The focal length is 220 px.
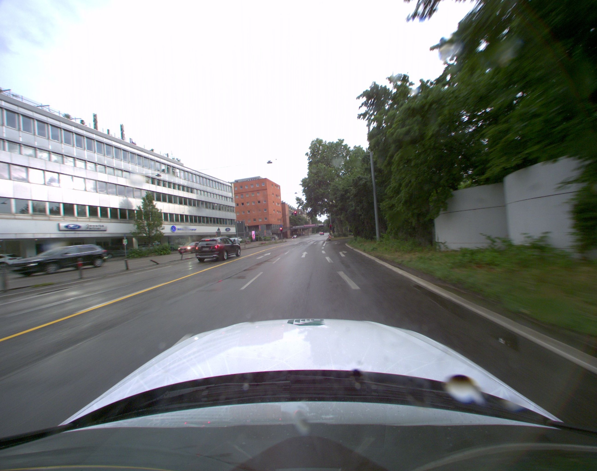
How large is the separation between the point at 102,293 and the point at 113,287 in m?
1.03

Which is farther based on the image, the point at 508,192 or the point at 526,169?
the point at 508,192

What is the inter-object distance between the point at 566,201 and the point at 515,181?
166 cm

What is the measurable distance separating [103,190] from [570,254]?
152 ft

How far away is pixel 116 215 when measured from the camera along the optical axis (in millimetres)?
37638

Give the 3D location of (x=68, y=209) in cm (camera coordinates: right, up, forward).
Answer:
(-3392, 349, 3230)

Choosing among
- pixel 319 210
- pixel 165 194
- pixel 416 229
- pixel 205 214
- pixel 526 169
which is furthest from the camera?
pixel 319 210

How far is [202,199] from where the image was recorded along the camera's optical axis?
4961 cm

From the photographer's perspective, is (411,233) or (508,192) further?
(411,233)

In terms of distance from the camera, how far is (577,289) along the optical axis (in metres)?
4.02

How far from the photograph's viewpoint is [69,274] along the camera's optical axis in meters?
12.5

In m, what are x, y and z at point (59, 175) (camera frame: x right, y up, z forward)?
(-28.74, 6.81, 26.41)

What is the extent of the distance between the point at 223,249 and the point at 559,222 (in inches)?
613

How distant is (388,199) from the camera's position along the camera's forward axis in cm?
1974

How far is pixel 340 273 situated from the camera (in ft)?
28.2

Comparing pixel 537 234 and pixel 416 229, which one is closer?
pixel 537 234

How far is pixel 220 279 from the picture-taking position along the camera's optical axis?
318 inches

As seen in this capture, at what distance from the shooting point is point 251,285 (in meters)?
6.99

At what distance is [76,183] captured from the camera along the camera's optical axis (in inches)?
1202

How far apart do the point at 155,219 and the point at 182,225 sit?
34.6 ft

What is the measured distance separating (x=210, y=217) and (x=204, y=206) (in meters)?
2.94

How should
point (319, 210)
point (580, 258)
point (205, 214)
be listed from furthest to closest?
point (319, 210)
point (205, 214)
point (580, 258)

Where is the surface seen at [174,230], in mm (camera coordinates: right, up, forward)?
(-23842, 666, 41671)
